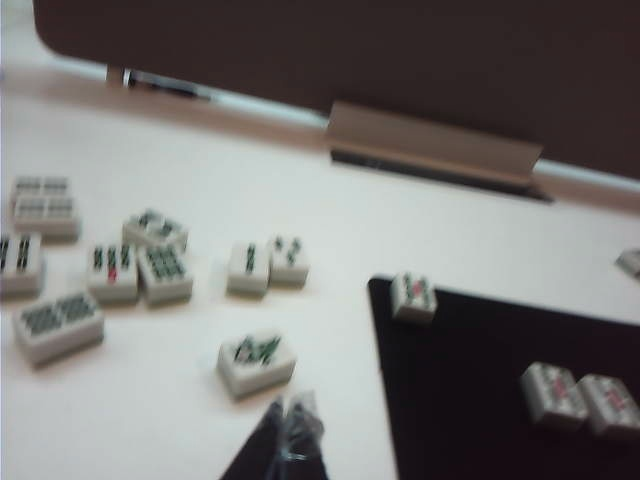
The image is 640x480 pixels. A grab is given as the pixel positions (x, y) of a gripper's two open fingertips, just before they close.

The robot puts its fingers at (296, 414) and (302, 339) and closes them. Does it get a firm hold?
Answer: No

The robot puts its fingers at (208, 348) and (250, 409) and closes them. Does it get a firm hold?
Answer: Yes

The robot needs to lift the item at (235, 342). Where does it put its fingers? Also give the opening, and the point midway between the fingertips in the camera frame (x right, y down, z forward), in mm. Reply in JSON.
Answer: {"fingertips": [[204, 384], [302, 355]], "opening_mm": 73, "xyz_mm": [-50, 88, 313]}

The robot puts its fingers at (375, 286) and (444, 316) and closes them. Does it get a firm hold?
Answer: Yes

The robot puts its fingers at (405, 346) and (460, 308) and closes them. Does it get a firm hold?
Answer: No

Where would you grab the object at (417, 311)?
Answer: [[379, 300], [437, 310]]

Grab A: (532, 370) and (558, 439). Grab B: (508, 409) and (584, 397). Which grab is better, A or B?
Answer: A

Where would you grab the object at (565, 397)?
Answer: [[515, 363], [586, 449]]

